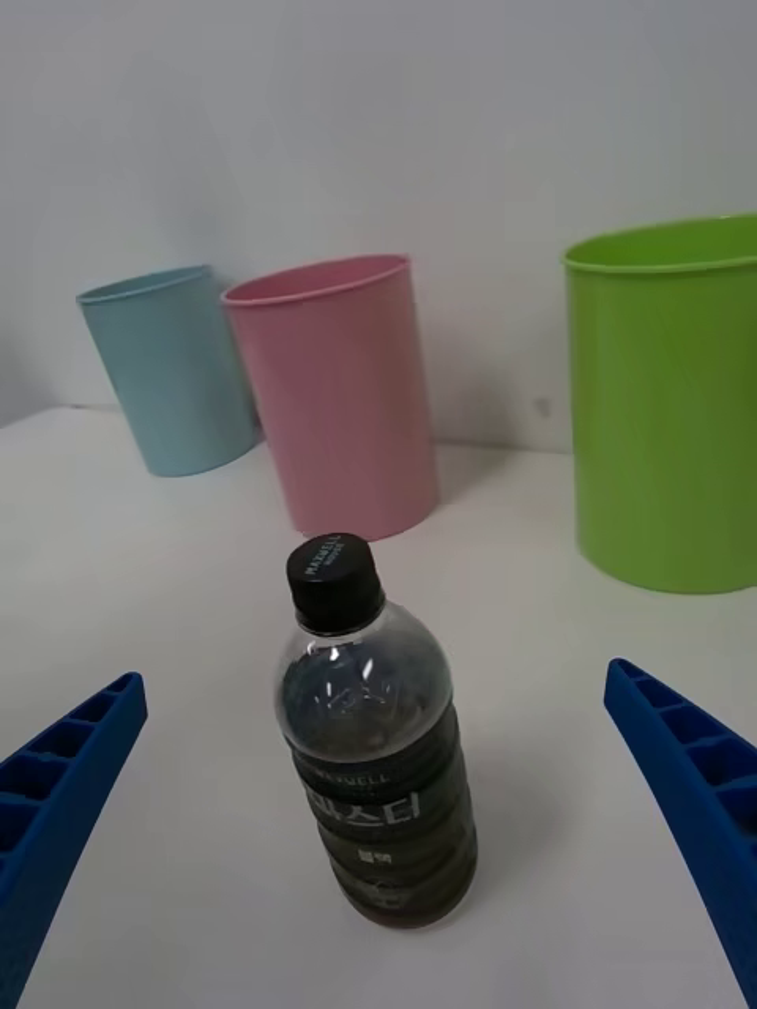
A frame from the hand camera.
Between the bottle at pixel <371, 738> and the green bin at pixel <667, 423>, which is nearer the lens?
The bottle
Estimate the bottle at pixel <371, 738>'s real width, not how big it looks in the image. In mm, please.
63 mm
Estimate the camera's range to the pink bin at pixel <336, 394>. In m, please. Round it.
0.50 m
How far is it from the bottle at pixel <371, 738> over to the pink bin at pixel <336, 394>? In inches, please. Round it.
13 in
